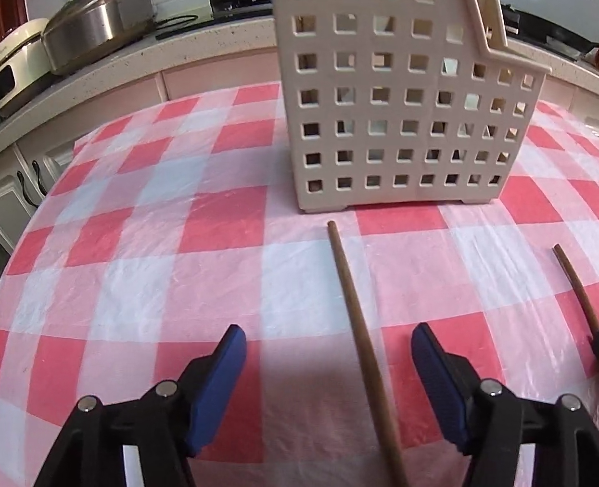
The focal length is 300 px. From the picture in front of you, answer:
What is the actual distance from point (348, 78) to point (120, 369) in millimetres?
183

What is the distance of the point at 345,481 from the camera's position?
87 mm

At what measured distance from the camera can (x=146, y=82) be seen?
0.347 metres

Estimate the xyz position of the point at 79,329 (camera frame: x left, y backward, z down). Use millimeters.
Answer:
(141, -144, 52)

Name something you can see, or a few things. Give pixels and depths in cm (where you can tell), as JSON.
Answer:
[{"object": "beige perforated utensil basket", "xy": [403, 97], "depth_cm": 12.4}, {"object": "red-checked tablecloth", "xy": [137, 251], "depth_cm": 18.1}, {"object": "kitchen counter", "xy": [89, 82]}]

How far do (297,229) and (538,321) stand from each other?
0.150 metres

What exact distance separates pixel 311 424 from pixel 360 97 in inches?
5.74

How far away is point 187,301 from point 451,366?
0.429 ft

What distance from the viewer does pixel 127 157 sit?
27.9cm

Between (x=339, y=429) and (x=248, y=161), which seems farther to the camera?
(x=248, y=161)

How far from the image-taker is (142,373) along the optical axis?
12.5cm

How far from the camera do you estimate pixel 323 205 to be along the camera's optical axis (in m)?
0.179

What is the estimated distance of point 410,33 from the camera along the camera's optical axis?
0.099 m

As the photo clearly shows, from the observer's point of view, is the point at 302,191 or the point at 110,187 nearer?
the point at 302,191

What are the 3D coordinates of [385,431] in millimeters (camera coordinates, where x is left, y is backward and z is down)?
(-33, -99, 76)

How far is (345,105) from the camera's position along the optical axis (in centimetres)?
12.9

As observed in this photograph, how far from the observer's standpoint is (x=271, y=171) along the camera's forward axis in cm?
22.0
